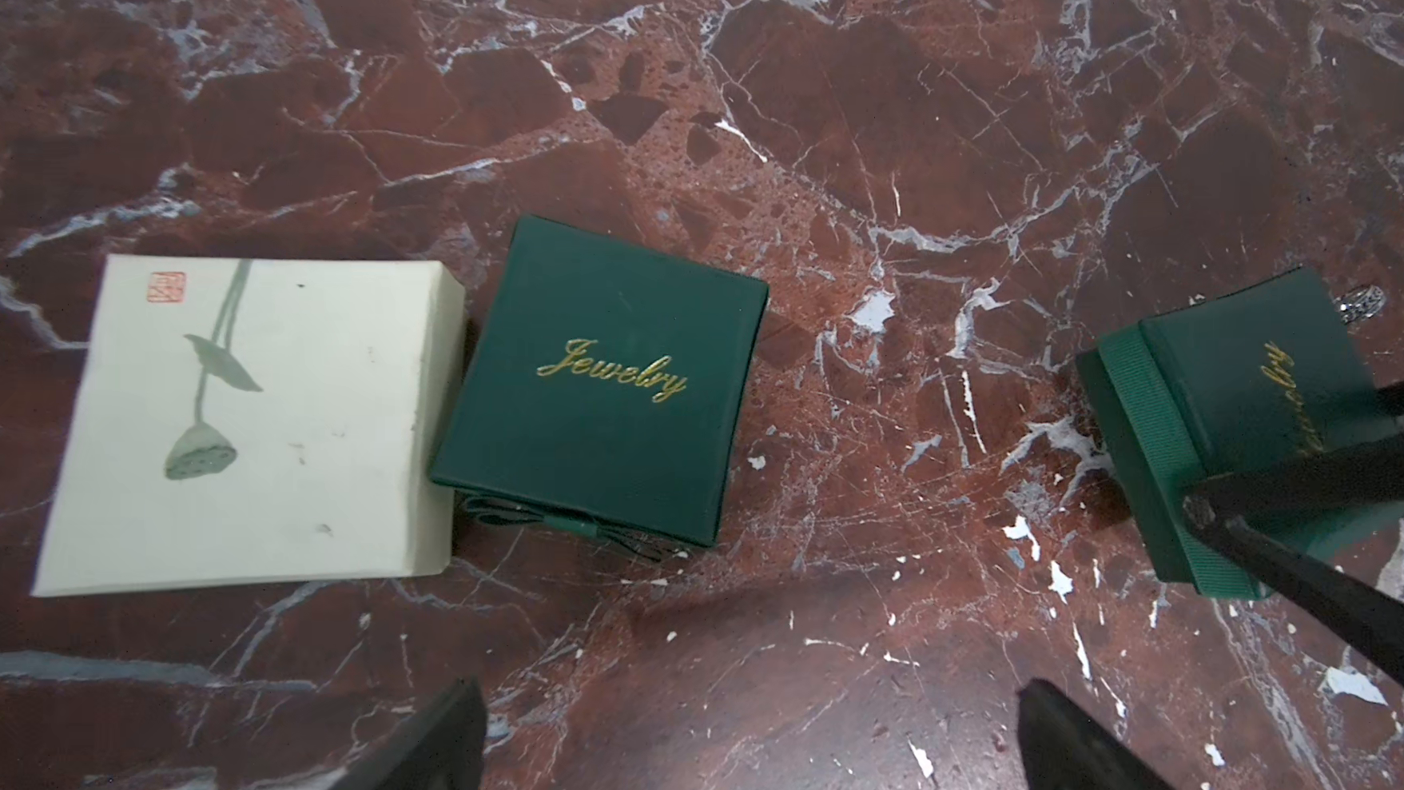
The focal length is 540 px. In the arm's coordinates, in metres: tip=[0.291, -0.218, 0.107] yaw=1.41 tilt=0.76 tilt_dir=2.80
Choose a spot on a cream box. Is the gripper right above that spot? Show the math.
Cream box: at (240, 420)
Going straight down, the gripper lands at: (709, 643)
Offset right in the picture ≈ -0.133 m
Offset up in the picture ≈ 0.059 m
Picture right, in the arm's axes = (cos(yaw), sin(yaw)) = (cos(1.41), sin(1.41)) = (0.160, 0.987)
Picture up, in the arm's axes = (-sin(yaw), cos(yaw)) = (-0.987, 0.160)
Move = offset right × picture right + offset up × picture up = -0.133 × (0.160, 0.987) + 0.059 × (-0.987, 0.160) = (-0.080, -0.122) m
Target = tip + move = (0.291, -0.218) + (-0.080, -0.122) = (0.211, -0.340) m
Distance to move = √((-0.080)² + (-0.122)²) = 0.146 m
Lined up (within 0.02 m)? 0.146 ≥ 0.02, so no
